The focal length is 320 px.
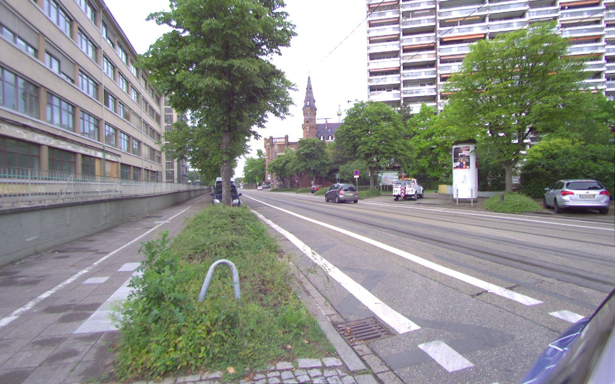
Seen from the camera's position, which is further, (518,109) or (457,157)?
(457,157)

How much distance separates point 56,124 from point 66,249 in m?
25.8

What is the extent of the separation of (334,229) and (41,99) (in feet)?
83.9

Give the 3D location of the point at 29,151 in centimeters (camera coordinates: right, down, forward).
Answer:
(-2257, -291, 2619)

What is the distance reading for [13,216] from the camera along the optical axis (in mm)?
5833

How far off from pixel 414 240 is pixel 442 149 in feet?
121

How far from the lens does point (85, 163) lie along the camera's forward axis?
3132 cm

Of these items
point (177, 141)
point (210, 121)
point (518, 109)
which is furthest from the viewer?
point (177, 141)

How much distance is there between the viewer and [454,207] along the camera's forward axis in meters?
18.4

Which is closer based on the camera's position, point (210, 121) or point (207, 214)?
point (207, 214)

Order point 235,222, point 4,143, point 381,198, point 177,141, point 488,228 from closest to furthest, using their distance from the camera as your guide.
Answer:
point 235,222, point 488,228, point 4,143, point 177,141, point 381,198

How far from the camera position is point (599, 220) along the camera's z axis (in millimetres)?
11312

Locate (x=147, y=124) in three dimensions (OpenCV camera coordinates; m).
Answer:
(-28.20, -11.06, 57.44)

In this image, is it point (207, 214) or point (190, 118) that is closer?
point (207, 214)

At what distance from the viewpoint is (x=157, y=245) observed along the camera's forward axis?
24.9 feet

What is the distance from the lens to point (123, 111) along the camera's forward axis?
144 feet

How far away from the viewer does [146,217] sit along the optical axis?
14429 mm

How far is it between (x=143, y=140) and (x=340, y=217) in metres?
49.7

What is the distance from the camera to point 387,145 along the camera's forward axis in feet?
110

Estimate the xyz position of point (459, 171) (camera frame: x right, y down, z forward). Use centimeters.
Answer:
(1067, -110, 2168)

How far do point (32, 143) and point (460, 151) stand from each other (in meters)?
29.9

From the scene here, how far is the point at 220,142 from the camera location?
12.5m

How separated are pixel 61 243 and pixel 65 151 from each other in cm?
2512
